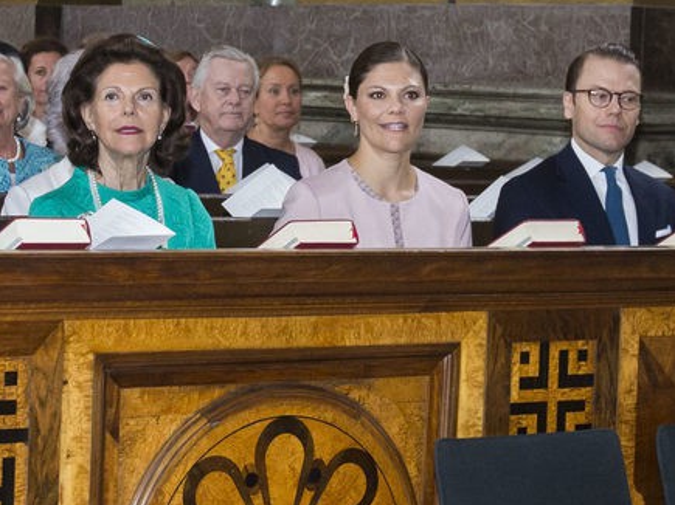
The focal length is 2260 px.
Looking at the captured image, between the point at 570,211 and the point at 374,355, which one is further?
the point at 570,211

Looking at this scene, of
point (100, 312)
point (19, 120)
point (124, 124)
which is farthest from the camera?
point (19, 120)

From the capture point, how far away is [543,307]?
15.5 ft

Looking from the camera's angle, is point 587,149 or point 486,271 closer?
point 486,271

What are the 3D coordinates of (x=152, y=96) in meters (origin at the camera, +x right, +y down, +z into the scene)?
(-0.45, -0.38, 5.57)

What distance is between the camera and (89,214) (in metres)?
5.00

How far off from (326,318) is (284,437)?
25 cm

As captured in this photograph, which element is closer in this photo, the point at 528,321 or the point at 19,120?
the point at 528,321

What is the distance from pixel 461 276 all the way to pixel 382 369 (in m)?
0.25

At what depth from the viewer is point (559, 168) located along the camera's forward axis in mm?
6049

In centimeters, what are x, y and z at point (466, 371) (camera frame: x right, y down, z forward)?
(26, 24, 465)

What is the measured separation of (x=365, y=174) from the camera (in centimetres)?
583

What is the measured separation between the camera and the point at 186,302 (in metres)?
4.27

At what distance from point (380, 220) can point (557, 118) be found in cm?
423

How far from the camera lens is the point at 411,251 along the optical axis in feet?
14.9

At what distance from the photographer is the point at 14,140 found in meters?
7.55

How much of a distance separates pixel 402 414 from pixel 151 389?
583mm

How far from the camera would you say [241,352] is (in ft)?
14.3

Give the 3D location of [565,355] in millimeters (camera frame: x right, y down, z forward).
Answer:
(481, 218, 4777)

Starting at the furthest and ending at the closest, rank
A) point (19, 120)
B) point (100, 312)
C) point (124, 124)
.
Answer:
point (19, 120), point (124, 124), point (100, 312)

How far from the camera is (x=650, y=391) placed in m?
4.91

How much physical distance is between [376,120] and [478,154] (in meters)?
3.80

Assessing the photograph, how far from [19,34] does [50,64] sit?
3.76 m
